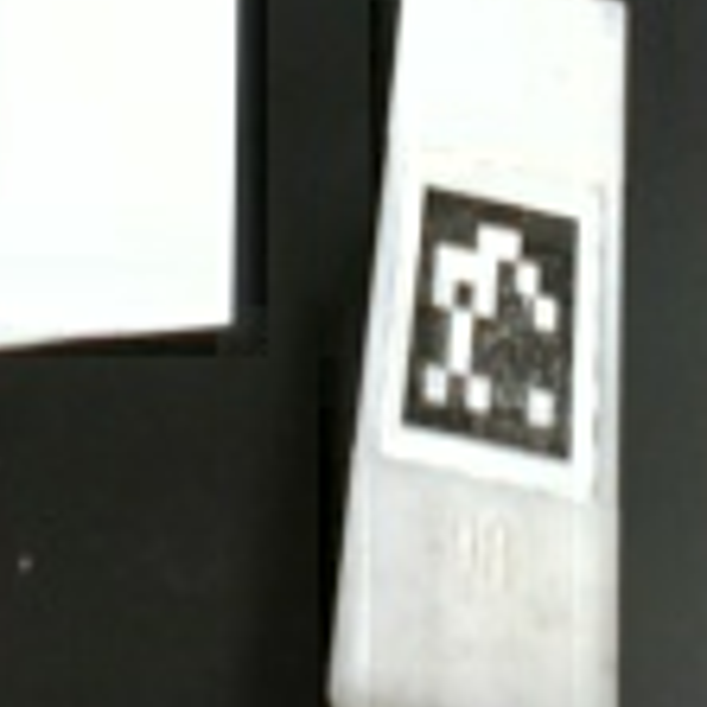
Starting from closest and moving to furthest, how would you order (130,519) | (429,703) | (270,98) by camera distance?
1. (429,703)
2. (130,519)
3. (270,98)

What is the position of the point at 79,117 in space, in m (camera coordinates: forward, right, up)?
(0.169, -0.045, 0.022)

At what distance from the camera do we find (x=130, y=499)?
14.9 cm

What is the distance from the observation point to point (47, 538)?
147 mm

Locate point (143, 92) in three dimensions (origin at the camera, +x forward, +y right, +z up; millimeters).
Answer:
(171, -35, 25)

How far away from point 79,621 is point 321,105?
0.198ft

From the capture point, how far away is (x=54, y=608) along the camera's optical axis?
144 mm

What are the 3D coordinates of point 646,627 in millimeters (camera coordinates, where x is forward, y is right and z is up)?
(139, 41, -22)

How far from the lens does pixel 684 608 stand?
0.139 metres

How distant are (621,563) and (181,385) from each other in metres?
0.067

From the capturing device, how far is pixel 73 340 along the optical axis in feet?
0.515

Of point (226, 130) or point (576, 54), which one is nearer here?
point (576, 54)

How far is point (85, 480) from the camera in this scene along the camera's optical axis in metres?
0.150

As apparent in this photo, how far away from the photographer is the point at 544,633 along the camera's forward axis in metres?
0.107

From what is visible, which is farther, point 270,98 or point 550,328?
point 270,98

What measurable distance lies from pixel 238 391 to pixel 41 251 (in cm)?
3.5

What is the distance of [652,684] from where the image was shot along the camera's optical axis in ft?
0.448

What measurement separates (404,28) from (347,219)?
31mm

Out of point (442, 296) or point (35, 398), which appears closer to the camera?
point (442, 296)

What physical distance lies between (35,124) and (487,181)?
8.2cm

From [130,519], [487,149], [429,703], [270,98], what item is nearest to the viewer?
[429,703]

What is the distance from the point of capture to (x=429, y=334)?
120 millimetres

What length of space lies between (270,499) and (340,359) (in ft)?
0.054
